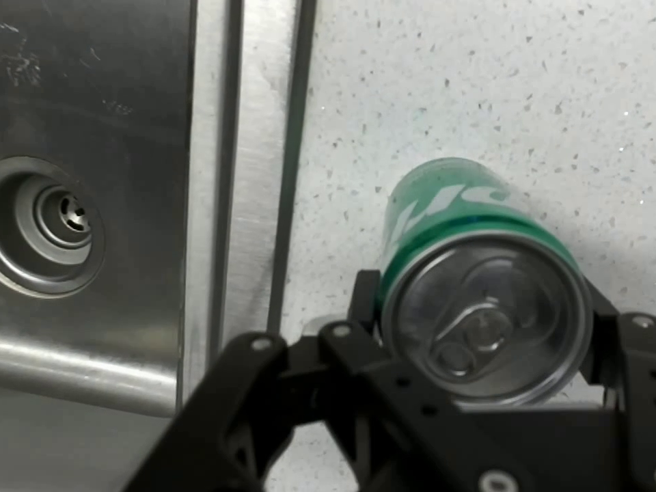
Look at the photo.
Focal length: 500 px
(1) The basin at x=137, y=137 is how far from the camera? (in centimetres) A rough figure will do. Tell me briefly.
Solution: It's roughly 36cm from the lens.
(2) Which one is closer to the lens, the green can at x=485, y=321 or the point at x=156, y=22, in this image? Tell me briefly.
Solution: Looks like the green can at x=485, y=321.
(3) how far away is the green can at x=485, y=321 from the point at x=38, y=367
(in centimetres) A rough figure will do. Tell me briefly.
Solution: About 41cm, straight-line.
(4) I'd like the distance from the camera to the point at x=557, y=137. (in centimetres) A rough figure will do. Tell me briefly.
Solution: Maybe 21cm.
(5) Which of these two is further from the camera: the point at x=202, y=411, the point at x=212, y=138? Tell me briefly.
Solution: The point at x=212, y=138, by depth.
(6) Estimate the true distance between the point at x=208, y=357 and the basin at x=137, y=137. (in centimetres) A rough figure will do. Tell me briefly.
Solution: It's about 18cm.
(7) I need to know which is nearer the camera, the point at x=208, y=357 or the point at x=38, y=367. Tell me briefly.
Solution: The point at x=208, y=357 is nearer the lens.
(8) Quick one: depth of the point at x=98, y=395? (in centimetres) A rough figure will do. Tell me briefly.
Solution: About 42cm from the camera.
